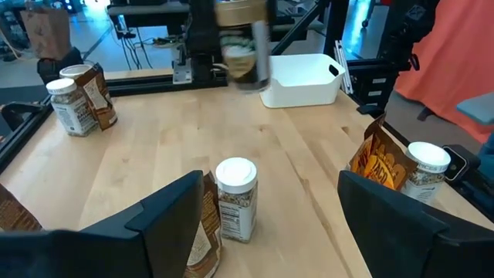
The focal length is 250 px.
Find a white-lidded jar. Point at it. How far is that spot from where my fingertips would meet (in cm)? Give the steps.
Where the fingertips would meet: pixel (272, 185), depth ~ 11.0 cm
White-lidded jar: pixel (69, 103), depth ~ 45.6 cm
Ahead = object depth - fingertip depth = 45.6 - 11.0 = 34.6 cm
Right of the fingertips ~ -34.0 cm
Down from the fingertips ~ -9.0 cm
Total distance = sqrt(ahead**2 + right**2 + down**2) = sqrt(34.6**2 + (-34.0)**2 + (-9.0)**2) = 49.3 cm
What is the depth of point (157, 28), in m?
0.942
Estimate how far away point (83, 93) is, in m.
0.471
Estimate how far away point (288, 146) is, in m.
0.475
